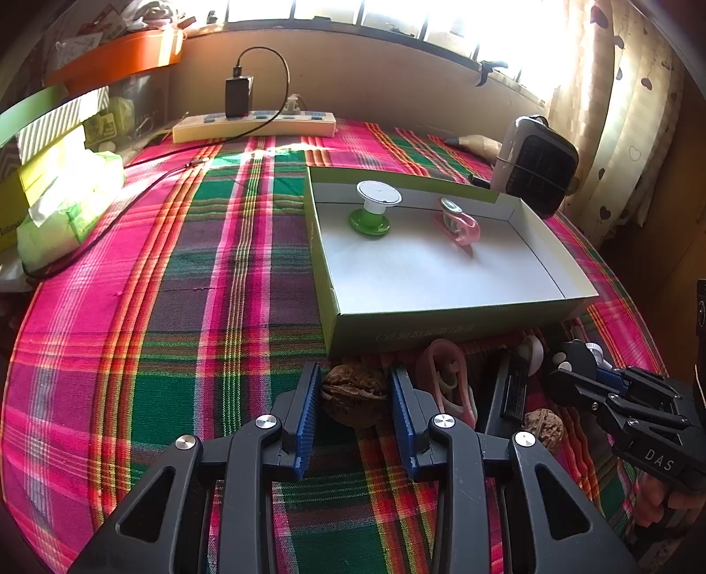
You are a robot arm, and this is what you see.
Roughly how far is the plaid tablecloth @ (x=177, y=283) from the walnut @ (x=354, y=394) in the actual scene? (in centimetres)
I get 13 centimetres.

More than 22 centimetres between the camera and the open box @ (x=441, y=329)? Answer yes or no.
no

Please report the distance between the lens and the spot at pixel (x=486, y=367). (in centimetres)
The spot at pixel (x=486, y=367) sits about 14 centimetres away.

Note to self: check how much farther the walnut @ (x=354, y=394) is from the camera than the spot at pixel (x=295, y=442). (in centimetres)
by 3 centimetres

How far does the camera sit from the plaid tablecloth @ (x=177, y=283)? (in centimetres)
It's 15 centimetres away.

Need the farther of the spot at pixel (x=363, y=435) and the spot at pixel (x=297, y=138) from the camera.
The spot at pixel (x=297, y=138), I'd say.

